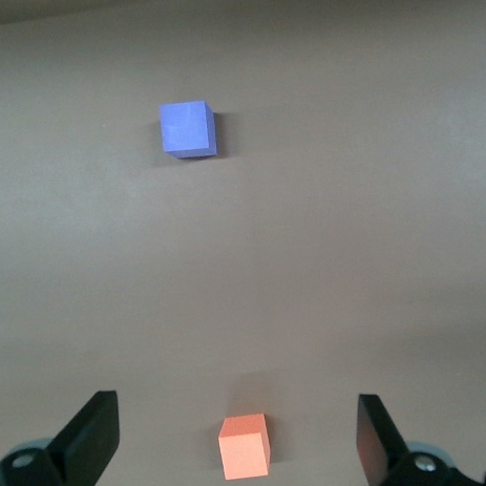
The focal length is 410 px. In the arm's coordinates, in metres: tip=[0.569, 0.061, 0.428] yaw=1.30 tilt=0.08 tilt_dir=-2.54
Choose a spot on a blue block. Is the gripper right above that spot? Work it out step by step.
Blue block: at (187, 123)
Where the gripper would land: (276, 275)
Gap right in the picture ≈ -0.108 m
Gap up in the picture ≈ 0.202 m
Picture right, in the arm's axes = (cos(yaw), sin(yaw)) = (cos(1.30), sin(1.30)) = (0.267, 0.964)
Picture up, in the arm's axes = (-sin(yaw), cos(yaw)) = (-0.964, 0.267)
Move = gap right * picture right + gap up * picture up = -0.108 * (0.267, 0.964) + 0.202 * (-0.964, 0.267) = (-0.224, -0.050) m
New position = tip + move = (0.569, 0.061) + (-0.224, -0.050) = (0.345, 0.011) m
Length of the move = sqrt((-0.224)^2 + (-0.050)^2) = 0.230 m
Lined up (within 0.02 m)? 0.230 >= 0.02, so no
